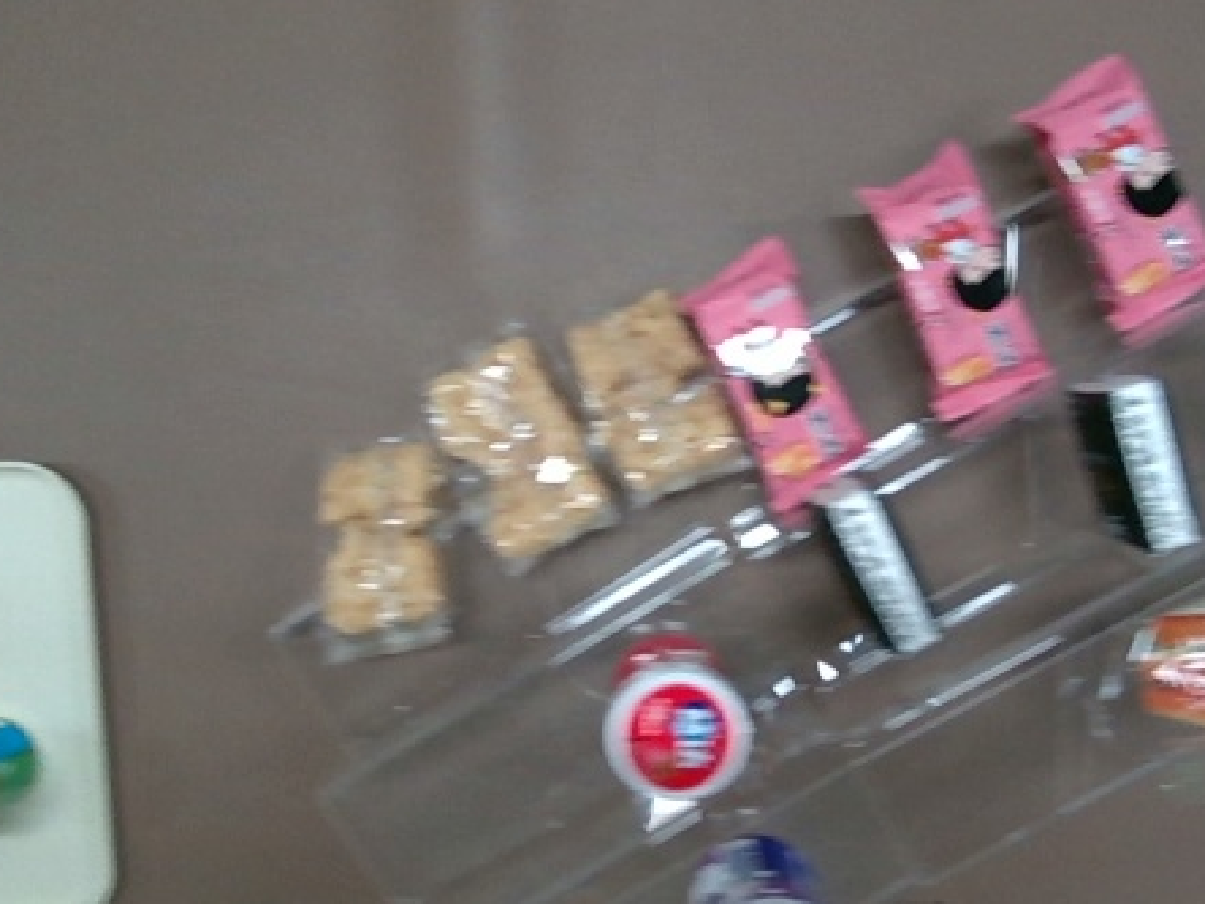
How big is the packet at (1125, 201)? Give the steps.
True size: about 12.2 cm
Edge pixels: (1070, 80), (1173, 307)
Size in pixels = sqrt((1173 - 1070)^2 + (307 - 80)^2) = 249 px
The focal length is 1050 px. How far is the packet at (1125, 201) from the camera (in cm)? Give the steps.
Distance = focal length * true size / size in pixels = 1050 * 12.2 / 249 = 51.4 cm
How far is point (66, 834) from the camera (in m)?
0.595
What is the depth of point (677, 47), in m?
0.550
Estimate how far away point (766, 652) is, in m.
0.589
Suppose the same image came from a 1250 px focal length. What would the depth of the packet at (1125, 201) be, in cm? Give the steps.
Distance = focal length * true size / size in pixels = 1250 * 12.2 / 249 = 61.2 cm
